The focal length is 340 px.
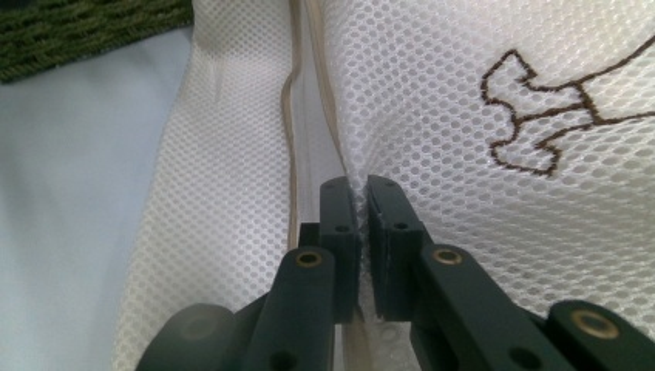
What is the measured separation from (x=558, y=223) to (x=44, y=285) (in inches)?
7.83

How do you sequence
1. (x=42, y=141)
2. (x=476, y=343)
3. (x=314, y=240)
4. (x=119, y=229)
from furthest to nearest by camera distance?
(x=42, y=141) > (x=119, y=229) > (x=314, y=240) > (x=476, y=343)

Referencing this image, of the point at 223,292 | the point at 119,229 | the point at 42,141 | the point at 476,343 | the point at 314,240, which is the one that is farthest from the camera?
the point at 42,141

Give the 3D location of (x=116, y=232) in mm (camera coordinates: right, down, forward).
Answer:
(-102, 23, 162)

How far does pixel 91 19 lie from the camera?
0.214 meters

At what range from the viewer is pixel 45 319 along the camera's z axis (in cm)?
14.1

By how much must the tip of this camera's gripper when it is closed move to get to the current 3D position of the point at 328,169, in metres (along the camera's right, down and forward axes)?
(-0.008, -0.015, 0.059)

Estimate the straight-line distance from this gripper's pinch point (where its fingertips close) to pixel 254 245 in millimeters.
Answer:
59

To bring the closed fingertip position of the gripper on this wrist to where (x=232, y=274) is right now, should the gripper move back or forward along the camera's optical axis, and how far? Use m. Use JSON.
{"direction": "forward", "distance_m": 0.029}

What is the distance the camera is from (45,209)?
16.7 centimetres

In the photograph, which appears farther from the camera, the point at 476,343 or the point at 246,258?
the point at 246,258

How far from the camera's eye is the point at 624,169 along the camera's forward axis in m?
0.082

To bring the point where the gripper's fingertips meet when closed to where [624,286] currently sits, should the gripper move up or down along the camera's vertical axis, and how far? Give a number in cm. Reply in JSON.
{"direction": "down", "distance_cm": 1.8}

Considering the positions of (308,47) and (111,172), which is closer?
(111,172)

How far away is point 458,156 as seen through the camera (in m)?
0.094

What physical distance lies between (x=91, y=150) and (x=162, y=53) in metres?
0.086

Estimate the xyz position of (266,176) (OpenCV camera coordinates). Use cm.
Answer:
(-3.1, -0.4, 17.0)

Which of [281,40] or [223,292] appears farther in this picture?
[281,40]

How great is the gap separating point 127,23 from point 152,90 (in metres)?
0.057

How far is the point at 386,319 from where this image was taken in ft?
0.248

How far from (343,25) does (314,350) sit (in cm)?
9.8

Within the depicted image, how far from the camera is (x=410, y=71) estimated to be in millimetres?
103

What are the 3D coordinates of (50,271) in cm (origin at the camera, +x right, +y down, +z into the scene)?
(-12.6, 3.9, 15.2)

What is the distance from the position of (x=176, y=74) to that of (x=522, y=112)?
0.673 feet

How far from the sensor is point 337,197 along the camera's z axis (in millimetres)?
87

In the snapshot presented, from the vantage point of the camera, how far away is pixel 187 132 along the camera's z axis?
0.184 m

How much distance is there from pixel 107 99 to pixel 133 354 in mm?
163
